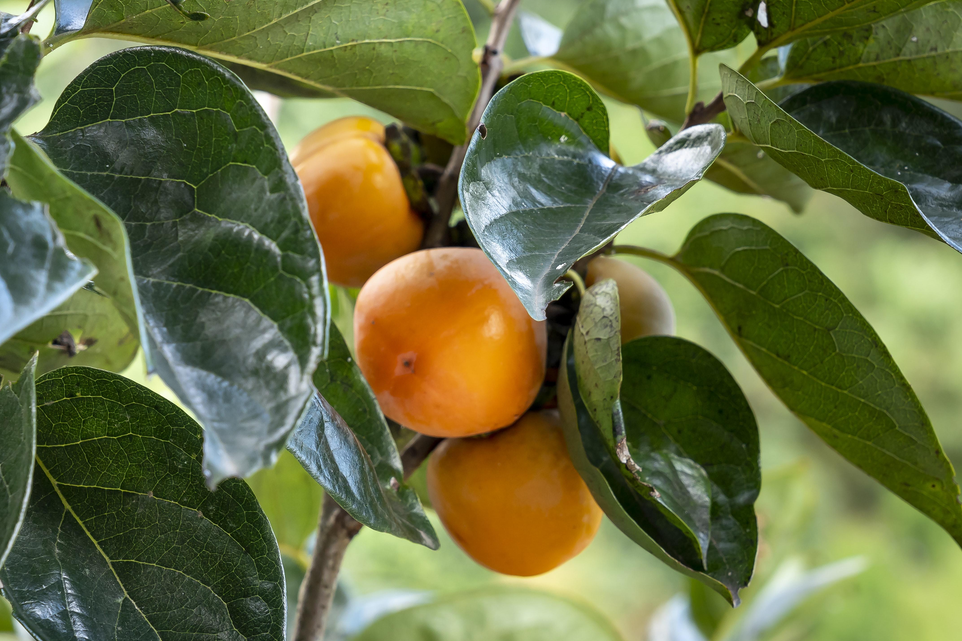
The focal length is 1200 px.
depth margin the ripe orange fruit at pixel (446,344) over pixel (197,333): 4.6 inches
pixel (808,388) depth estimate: 19.5 inches
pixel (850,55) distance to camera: 20.3 inches
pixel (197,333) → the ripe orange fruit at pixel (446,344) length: 5.7 inches
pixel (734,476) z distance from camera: 19.2 inches
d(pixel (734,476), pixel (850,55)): 7.3 inches
